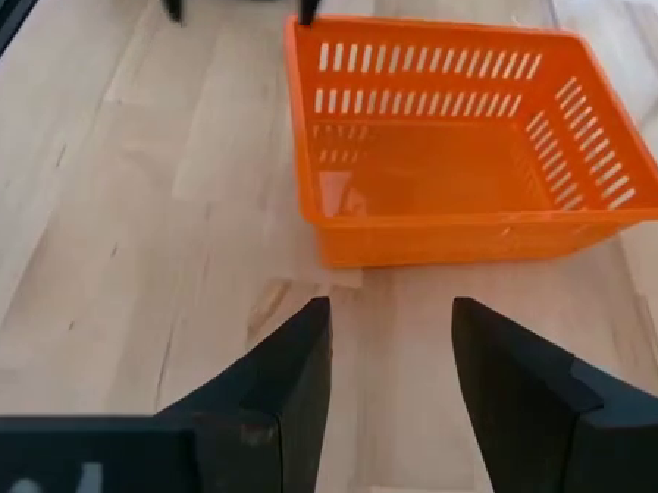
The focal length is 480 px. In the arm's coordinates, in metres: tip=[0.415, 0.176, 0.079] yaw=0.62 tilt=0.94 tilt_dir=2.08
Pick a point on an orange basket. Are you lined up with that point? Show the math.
Orange basket: at (472, 156)
Spot straight below the gripper: (344, 407)
Gap right in the picture: about 0.069 m
Gap up in the picture: about 0.136 m
Picture right, in the arm's axes = (cos(yaw), sin(yaw)) = (cos(0.62), sin(0.62)) = (0.814, 0.581)
Picture up, in the arm's axes = (-sin(yaw), cos(yaw)) = (-0.581, 0.814)
Move = gap right * picture right + gap up * picture up = 0.069 * (0.814, 0.581) + 0.136 * (-0.581, 0.814) = (-0.023, 0.151) m
Target = tip + move = (0.415, 0.176) + (-0.023, 0.151) = (0.392, 0.327) m
Length of the move = sqrt((-0.023)^2 + 0.151^2) = 0.153 m
Lined up (within 0.02 m)? 0.153 >= 0.02, so no
